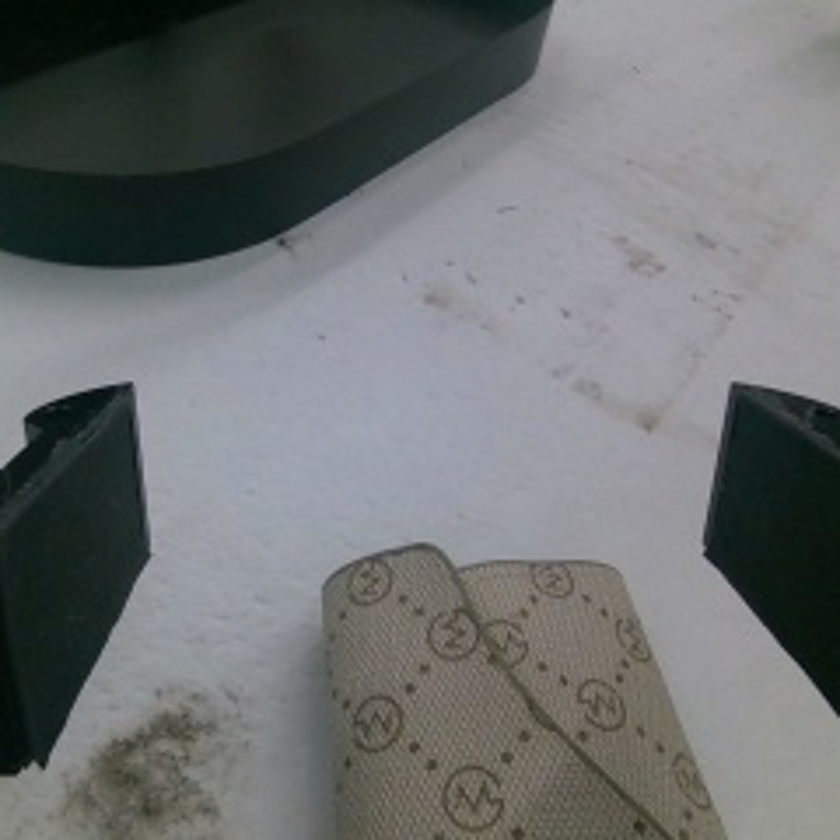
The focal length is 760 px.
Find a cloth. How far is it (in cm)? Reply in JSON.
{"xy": [512, 712], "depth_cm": 11.5}
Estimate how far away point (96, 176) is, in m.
0.201
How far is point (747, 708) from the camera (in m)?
0.152
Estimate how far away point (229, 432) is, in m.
0.186
